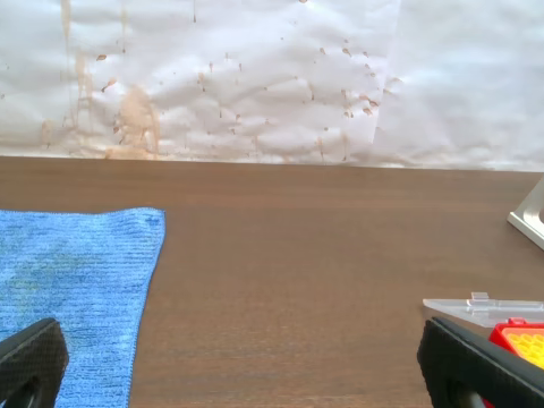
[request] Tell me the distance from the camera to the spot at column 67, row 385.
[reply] approximately 24.6 cm
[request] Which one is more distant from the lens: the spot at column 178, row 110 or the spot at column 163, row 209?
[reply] the spot at column 178, row 110
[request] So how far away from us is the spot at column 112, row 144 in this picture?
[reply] approximately 59.4 cm
